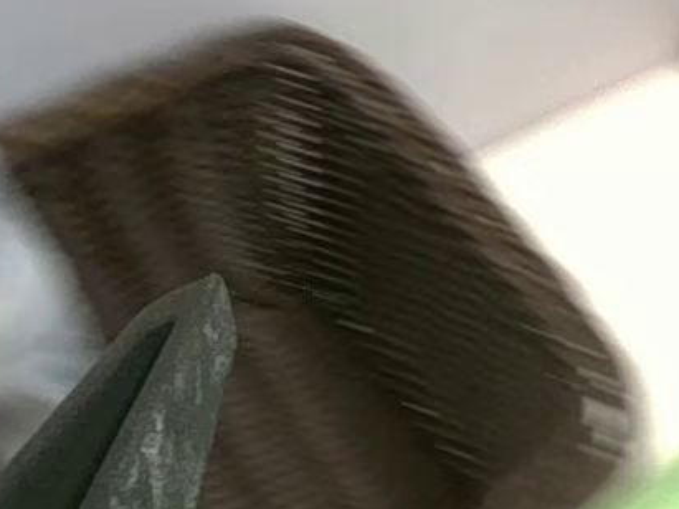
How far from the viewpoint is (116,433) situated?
98mm

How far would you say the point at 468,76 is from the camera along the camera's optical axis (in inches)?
16.93

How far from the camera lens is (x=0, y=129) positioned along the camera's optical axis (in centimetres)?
34.3

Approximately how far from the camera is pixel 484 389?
31.3cm

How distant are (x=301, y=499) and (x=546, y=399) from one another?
0.11 m

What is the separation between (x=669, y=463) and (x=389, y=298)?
11.0 cm

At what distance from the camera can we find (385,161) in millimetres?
326

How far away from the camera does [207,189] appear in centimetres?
38.0

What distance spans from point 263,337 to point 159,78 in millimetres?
99

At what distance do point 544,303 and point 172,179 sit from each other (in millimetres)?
149

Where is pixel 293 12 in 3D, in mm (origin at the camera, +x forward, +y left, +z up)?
(373, 13, 80)

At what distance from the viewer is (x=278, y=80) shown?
0.36 meters

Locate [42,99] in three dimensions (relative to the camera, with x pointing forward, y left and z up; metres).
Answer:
(0.352, 0.088, 0.046)

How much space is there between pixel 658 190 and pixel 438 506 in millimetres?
173

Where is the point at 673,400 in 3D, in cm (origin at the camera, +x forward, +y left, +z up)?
(36.5, -11.9, -5.2)

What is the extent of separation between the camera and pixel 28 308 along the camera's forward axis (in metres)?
0.28

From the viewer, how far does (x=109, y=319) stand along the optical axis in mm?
390

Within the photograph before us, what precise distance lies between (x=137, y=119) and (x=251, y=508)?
0.422ft
